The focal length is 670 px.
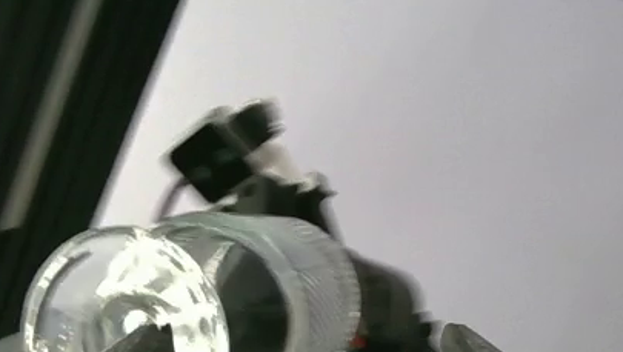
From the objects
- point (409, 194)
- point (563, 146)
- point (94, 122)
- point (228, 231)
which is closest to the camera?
point (228, 231)

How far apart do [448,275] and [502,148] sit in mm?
161

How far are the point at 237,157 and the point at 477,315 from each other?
0.498 m

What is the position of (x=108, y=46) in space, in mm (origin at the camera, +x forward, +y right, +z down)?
(2560, -759, -478)

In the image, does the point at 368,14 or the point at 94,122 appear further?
the point at 94,122

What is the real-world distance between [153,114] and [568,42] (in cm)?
51.1

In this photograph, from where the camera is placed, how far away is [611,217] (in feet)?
2.375

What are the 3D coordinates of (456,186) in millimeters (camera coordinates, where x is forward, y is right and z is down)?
(773, 168, 14)

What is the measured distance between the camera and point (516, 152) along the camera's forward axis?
2.462 ft

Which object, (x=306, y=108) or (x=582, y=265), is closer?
(x=582, y=265)

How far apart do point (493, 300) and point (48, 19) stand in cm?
190.3

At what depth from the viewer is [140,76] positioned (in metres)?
2.835

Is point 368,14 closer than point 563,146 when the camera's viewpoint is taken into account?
No

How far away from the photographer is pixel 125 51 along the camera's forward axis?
8.747 feet

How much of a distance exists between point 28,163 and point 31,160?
0.072 ft

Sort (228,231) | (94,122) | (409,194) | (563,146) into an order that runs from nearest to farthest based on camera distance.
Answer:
(228,231)
(563,146)
(409,194)
(94,122)

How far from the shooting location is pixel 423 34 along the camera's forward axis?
0.772 metres

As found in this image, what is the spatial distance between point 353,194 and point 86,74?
76.67 inches

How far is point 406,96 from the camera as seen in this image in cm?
78.3

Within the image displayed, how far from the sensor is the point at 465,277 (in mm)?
777

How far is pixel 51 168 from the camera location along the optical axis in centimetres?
255.6

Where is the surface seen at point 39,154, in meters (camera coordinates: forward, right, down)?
(2.458, -0.993, -0.075)

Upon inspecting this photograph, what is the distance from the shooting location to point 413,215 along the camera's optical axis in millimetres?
791
